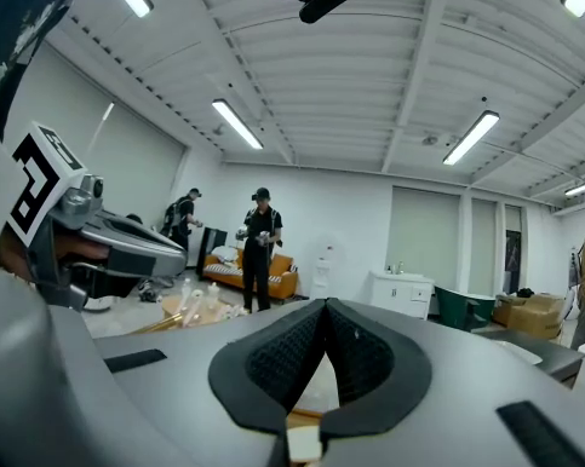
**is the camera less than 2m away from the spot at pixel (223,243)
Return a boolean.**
False

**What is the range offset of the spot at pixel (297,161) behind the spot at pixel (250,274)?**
Roughly 1.33m.

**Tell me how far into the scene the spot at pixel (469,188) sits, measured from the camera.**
Roughly 2.49m.

